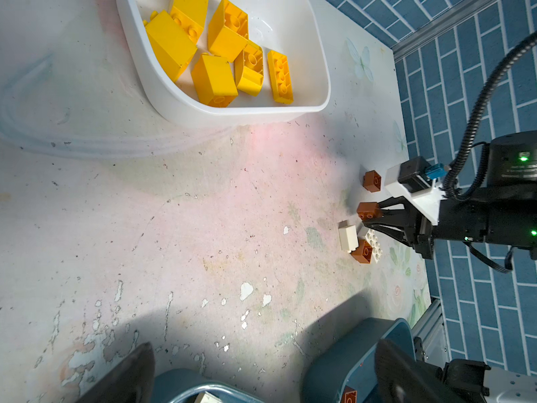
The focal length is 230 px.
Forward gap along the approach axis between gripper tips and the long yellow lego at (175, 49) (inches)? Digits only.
7.9
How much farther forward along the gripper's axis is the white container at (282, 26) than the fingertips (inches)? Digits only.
13.9
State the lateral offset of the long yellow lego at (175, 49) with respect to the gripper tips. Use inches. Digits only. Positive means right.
-3.2
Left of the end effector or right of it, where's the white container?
right
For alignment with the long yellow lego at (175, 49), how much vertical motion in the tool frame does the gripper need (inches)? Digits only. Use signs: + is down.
-5.0
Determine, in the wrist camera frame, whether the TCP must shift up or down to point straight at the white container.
up
